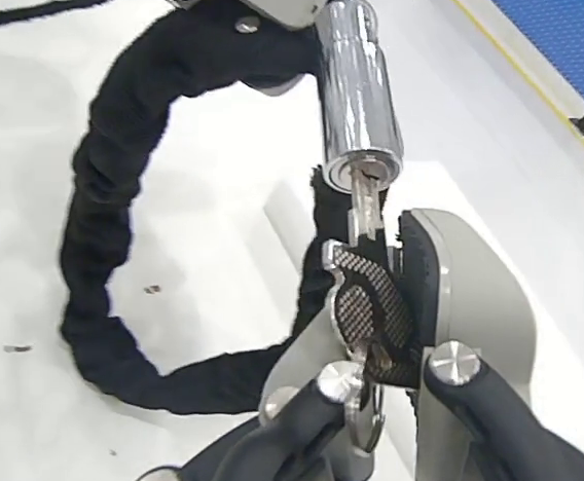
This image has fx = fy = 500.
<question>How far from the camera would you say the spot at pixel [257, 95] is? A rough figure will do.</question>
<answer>roughly 53 centimeters</answer>
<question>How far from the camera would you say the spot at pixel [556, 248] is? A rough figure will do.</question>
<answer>roughly 177 centimeters</answer>
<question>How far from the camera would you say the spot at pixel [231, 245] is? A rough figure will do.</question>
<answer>roughly 41 centimeters</answer>
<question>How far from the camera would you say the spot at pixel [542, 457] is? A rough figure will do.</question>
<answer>roughly 6 centimeters</answer>
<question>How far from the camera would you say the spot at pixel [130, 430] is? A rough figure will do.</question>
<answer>roughly 31 centimeters</answer>
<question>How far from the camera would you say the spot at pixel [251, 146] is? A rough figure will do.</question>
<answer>roughly 48 centimeters</answer>
